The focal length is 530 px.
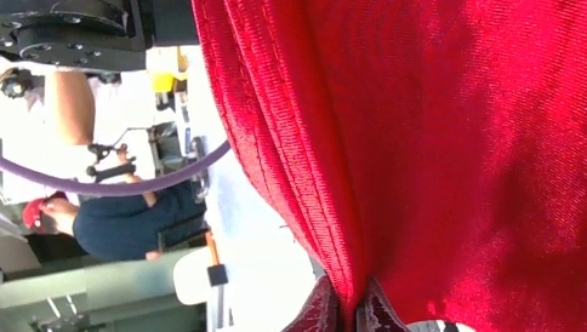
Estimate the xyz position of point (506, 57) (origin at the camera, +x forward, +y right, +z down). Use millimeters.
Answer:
(112, 47, -24)

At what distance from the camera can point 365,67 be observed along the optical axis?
12.6 cm

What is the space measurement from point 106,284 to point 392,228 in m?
5.233

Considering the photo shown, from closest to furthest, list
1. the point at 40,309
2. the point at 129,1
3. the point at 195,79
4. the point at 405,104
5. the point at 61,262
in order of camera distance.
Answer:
the point at 405,104, the point at 129,1, the point at 195,79, the point at 40,309, the point at 61,262

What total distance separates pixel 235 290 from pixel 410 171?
1.802ft

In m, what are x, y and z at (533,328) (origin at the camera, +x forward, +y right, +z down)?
(0.124, 0.061, 0.042)

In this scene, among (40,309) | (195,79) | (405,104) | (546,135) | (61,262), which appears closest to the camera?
(546,135)

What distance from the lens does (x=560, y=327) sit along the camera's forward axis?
0.376ft

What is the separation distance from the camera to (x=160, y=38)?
12.19 inches

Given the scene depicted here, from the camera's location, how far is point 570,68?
99mm

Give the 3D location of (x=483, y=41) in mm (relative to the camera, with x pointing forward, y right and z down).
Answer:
(116, 43, -28)

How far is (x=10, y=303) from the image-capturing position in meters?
5.006

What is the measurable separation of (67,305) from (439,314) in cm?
537.0

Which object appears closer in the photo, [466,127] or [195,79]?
[466,127]

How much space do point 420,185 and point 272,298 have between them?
343 millimetres

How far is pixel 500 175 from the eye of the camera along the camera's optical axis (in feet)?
0.402

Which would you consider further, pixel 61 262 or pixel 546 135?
pixel 61 262

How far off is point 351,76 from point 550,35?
0.045 meters

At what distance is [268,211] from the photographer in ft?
1.373

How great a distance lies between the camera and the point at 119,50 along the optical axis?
0.954ft

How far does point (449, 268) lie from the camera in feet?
0.469

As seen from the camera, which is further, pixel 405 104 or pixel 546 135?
pixel 405 104

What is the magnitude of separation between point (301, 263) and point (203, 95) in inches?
15.32
